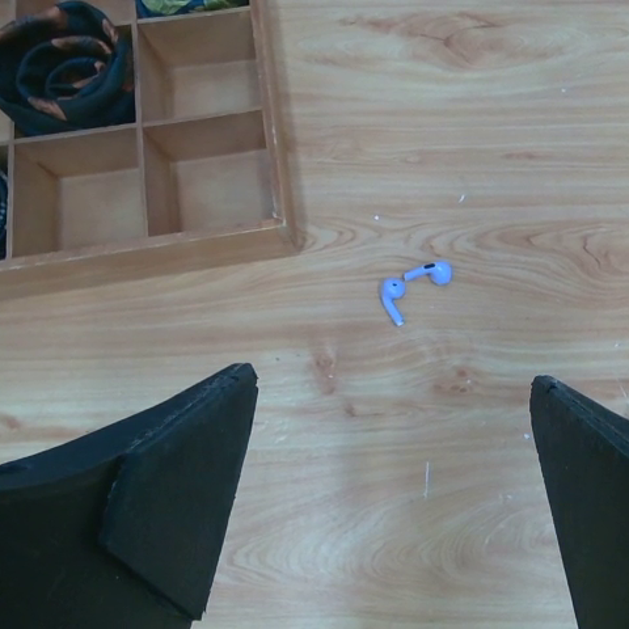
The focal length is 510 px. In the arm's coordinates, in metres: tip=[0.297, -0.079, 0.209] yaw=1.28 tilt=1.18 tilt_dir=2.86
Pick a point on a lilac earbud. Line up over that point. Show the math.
Lilac earbud: pixel (393, 288)
Spot straight below the gripper: (392, 438)
Error right in the image ≈ -0.001 m
Error up in the image ≈ 0.099 m
Image right, in the arm's axes = (cos(yaw), sin(yaw)) = (cos(1.28), sin(1.28)) = (0.287, 0.958)
Image up, in the arm's axes = (-sin(yaw), cos(yaw)) = (-0.958, 0.287)
Move = error right × image right + error up × image up = -0.001 × (0.287, 0.958) + 0.099 × (-0.958, 0.287) = (-0.095, 0.027) m
Target = tip + move = (0.297, -0.079) + (-0.095, 0.027) = (0.202, -0.052) m
Length of the move = √((-0.095)² + 0.027²) = 0.099 m
Lined up to begin with (within 0.02 m)? 0.099 ≥ 0.02, so no
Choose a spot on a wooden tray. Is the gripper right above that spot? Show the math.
Wooden tray: pixel (178, 190)
Spot straight below the gripper: (392, 438)
Error right in the image ≈ -0.162 m
Error up in the image ≈ 0.172 m
Image right, in the arm's axes = (cos(yaw), sin(yaw)) = (cos(1.28), sin(1.28)) = (0.287, 0.958)
Image up, in the arm's axes = (-sin(yaw), cos(yaw)) = (-0.958, 0.287)
Move = error right × image right + error up × image up = -0.162 × (0.287, 0.958) + 0.172 × (-0.958, 0.287) = (-0.211, -0.106) m
Target = tip + move = (0.297, -0.079) + (-0.211, -0.106) = (0.086, -0.185) m
Length of the move = √((-0.211)² + (-0.106)²) = 0.236 m
Lined up (within 0.02 m)? 0.236 ≥ 0.02, so no
